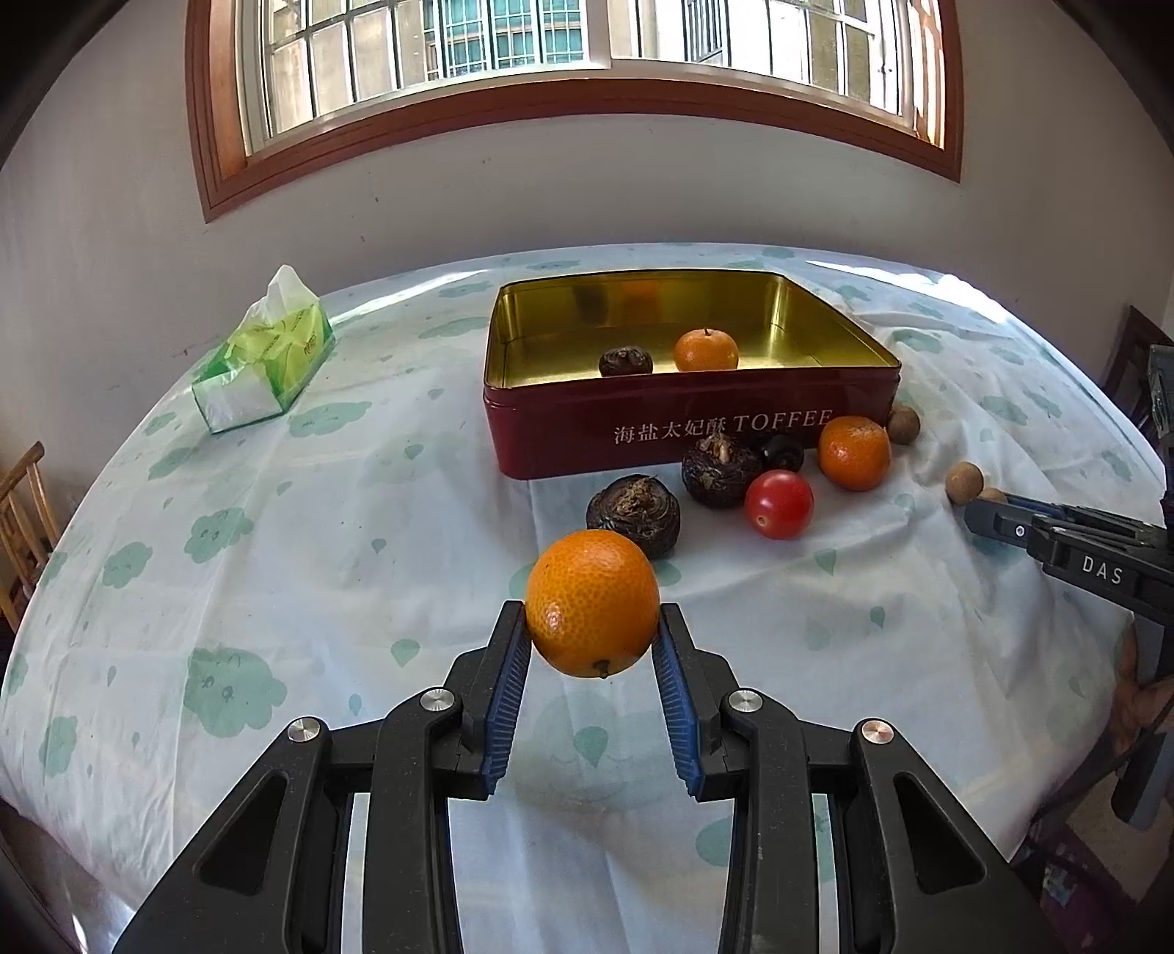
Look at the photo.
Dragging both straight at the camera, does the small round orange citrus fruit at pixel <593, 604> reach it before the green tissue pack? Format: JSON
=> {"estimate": "yes"}
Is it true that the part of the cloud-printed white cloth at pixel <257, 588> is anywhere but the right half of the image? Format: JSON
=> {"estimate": "yes"}
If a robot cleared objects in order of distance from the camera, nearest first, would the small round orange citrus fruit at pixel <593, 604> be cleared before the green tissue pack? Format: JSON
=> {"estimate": "yes"}
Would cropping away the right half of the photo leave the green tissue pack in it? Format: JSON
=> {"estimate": "yes"}
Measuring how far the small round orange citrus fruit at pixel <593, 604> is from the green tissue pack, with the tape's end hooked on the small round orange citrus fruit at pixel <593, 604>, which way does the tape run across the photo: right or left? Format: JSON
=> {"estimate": "left"}
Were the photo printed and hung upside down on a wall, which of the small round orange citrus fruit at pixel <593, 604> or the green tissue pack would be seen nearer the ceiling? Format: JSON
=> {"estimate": "the small round orange citrus fruit"}
